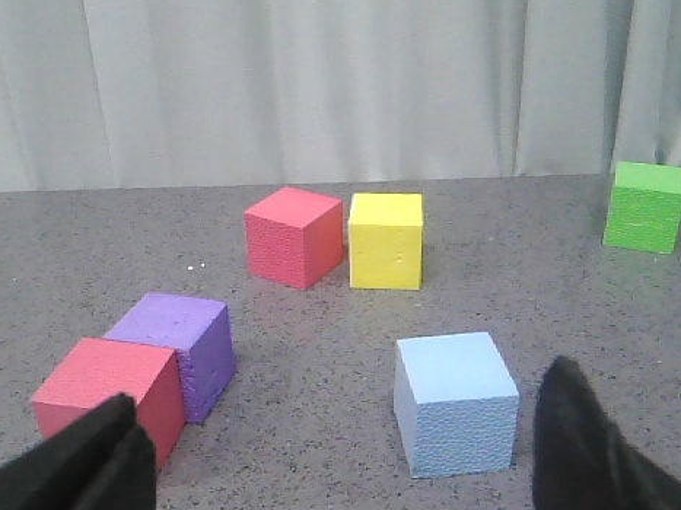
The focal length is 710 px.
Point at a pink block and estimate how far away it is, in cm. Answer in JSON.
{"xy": [295, 225], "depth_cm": 57.6}
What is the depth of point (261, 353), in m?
0.529
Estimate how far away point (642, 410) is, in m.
0.472
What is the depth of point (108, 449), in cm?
9.4
